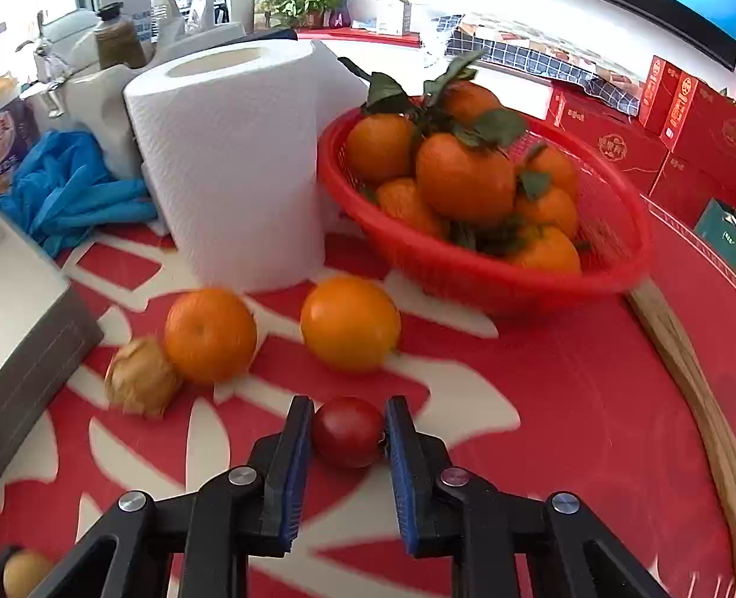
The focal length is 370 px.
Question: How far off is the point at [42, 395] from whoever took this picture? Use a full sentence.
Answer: The point at [42, 395] has a depth from the camera of 0.110 meters.

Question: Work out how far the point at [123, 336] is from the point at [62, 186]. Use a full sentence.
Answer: The point at [123, 336] and the point at [62, 186] sit about 0.136 meters from each other.

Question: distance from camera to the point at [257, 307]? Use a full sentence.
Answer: The point at [257, 307] lies at roughly 0.157 meters from the camera.

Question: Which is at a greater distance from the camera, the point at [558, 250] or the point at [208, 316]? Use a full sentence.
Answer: Between the point at [558, 250] and the point at [208, 316], the more distant from the lens is the point at [558, 250].

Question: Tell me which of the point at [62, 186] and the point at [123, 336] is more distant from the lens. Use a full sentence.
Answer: Of the point at [62, 186] and the point at [123, 336], the more remote from the camera is the point at [62, 186].

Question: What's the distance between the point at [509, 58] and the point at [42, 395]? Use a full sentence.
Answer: Measured point to point, the point at [509, 58] and the point at [42, 395] are 1.452 meters apart.

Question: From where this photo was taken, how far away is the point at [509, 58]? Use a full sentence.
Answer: From the viewpoint of this photo, the point at [509, 58] is 1.037 meters away.

